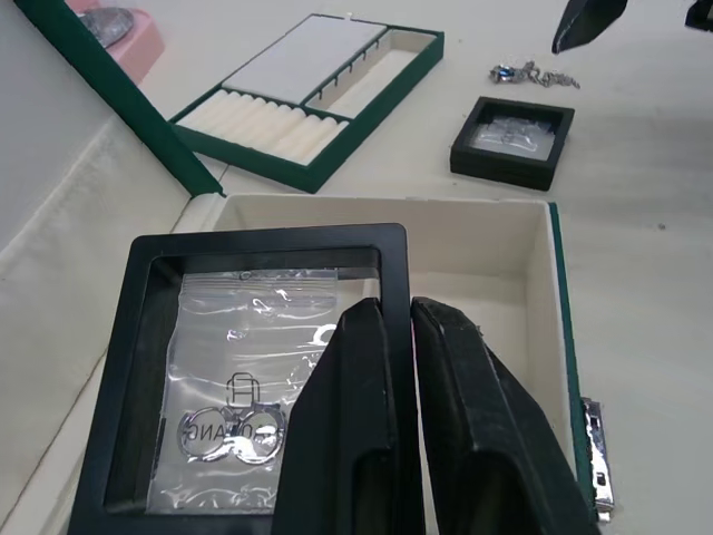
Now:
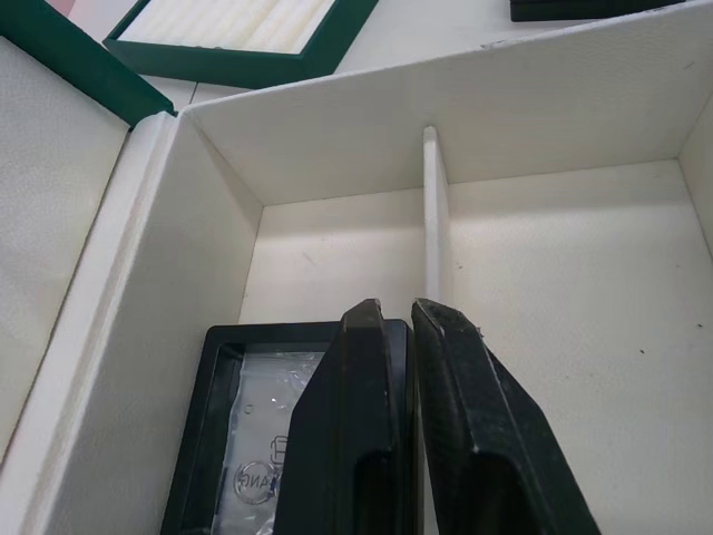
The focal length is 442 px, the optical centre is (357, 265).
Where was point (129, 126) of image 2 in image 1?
[191, 196]
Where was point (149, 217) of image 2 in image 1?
hidden
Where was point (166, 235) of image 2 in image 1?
hidden
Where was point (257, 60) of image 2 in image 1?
[277, 164]
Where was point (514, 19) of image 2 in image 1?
[451, 170]
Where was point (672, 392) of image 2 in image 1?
hidden
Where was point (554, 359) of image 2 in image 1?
hidden
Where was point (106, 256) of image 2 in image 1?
hidden
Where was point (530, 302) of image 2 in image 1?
hidden
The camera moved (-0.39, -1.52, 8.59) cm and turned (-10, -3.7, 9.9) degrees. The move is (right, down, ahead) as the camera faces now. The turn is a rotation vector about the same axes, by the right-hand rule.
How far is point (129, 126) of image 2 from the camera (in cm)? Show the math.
Match in image 1: (191, 196)
Lens distortion: small
With the camera's turn undone = (191, 196) rotated by (10, 3.7, -9.9) degrees = (201, 145)
Shift in x = 201 - 129 = 72 px
Pixels from centre = 201 - 357 = -156 px
Depth = (focal length × move right - pixels from centre × move ahead) / shift = (442 × (-0.39) - (-156) × 8.59) / 72 = (-172.38 - (-1340.04)) / 72 = 1167.66 / 72 = 16.2 cm
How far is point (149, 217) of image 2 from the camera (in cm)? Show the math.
Match in image 1: hidden, so can't triangulate
Depth by eye ≈ 13.2 cm
